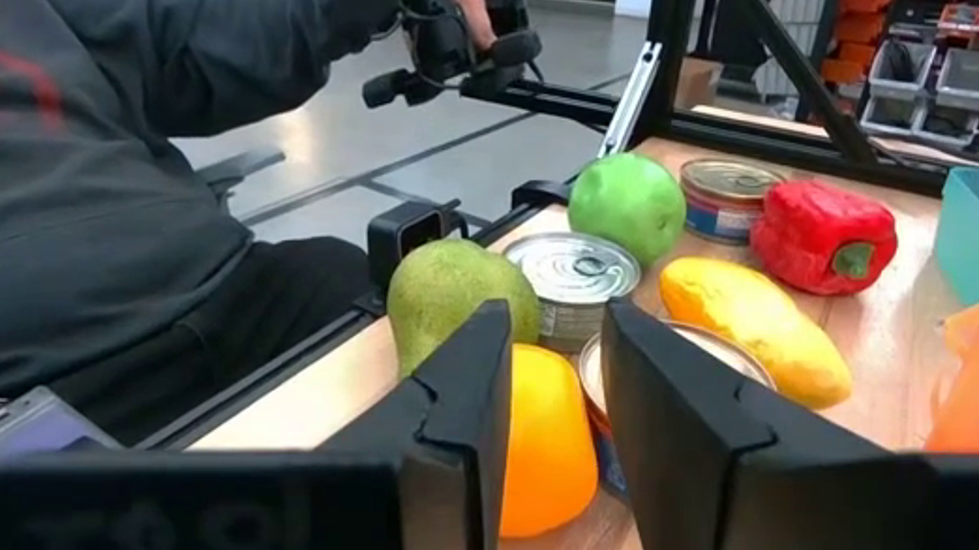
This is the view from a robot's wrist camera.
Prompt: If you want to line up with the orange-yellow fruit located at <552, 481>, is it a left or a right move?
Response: Right

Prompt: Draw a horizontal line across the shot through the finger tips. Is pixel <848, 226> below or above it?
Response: Above

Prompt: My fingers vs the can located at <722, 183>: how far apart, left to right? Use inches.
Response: Right: 6.8 in

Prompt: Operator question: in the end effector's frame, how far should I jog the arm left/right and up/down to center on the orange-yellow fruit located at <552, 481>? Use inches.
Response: Right: 0.4 in; down: 4.1 in

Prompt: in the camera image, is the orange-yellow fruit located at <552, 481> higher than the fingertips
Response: No

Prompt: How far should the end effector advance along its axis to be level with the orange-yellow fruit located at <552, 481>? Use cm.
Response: 7.2 cm

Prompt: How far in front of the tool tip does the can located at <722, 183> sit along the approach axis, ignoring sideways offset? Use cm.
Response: 37.1 cm

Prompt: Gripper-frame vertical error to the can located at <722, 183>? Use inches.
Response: Down: 3.4 in

